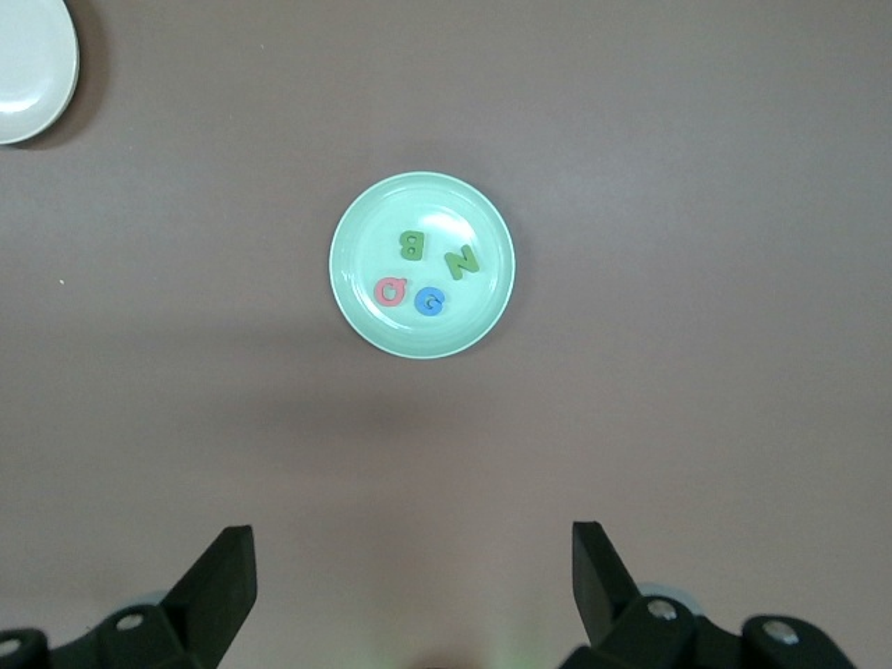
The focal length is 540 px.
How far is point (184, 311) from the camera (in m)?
0.62
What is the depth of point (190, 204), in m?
0.60
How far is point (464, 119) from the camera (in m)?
0.57
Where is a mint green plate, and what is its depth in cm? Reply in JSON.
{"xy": [423, 250], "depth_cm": 59.2}
